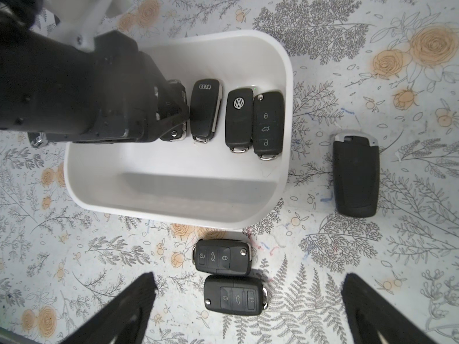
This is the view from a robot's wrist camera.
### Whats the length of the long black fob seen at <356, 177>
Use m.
Around 0.080 m, longest side.

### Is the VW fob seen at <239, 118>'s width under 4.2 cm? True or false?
true

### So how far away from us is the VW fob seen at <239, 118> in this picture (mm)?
Maybe 215 mm.

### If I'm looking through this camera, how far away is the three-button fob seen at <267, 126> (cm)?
Somewhere near 20.5 cm.

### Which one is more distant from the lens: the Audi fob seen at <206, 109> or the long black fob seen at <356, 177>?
The farther one is the Audi fob.

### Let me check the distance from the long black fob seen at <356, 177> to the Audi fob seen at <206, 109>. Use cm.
~17.3 cm

